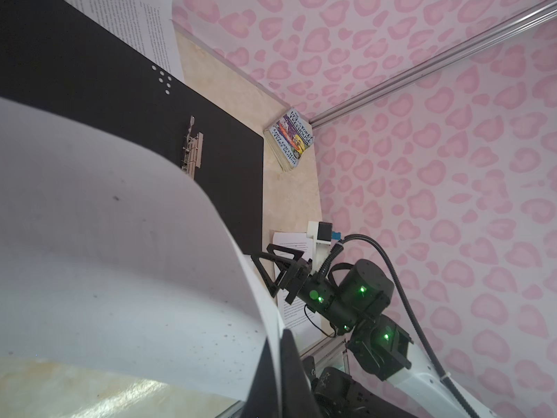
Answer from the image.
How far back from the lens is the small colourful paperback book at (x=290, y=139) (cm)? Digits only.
71.8
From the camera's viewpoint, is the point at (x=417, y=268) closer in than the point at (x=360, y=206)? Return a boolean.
True
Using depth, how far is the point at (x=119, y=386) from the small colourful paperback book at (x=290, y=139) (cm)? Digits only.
63.6
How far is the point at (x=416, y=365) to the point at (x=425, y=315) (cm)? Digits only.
40.1
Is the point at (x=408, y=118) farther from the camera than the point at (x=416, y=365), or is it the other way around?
point at (x=408, y=118)
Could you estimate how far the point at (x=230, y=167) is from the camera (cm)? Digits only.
53.9
